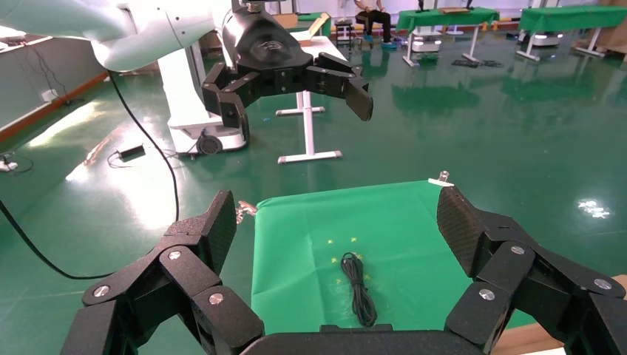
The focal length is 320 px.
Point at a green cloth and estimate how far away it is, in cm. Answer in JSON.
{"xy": [432, 18], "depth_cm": 333.2}
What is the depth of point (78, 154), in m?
2.258
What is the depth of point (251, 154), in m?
2.172
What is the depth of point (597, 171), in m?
1.857
